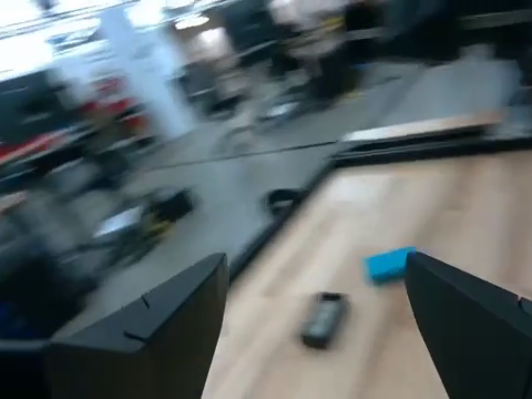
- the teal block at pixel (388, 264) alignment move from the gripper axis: Right 10.3 centimeters and down 14.5 centimeters.
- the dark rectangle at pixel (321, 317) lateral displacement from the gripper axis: Right 2.7 centimeters.
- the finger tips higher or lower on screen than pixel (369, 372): Higher.
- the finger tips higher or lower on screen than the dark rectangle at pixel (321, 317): Higher.
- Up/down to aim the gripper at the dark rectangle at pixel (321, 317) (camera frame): Down.
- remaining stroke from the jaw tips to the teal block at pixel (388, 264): 25.6 centimeters.
